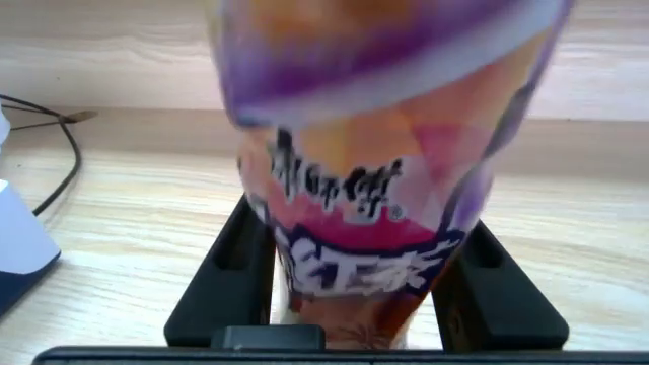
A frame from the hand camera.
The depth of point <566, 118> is 34 cm.
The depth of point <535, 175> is 27 cm.
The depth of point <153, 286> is 20 cm.
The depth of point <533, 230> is 22 cm.
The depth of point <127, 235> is 24 cm.
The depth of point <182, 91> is 44 cm.
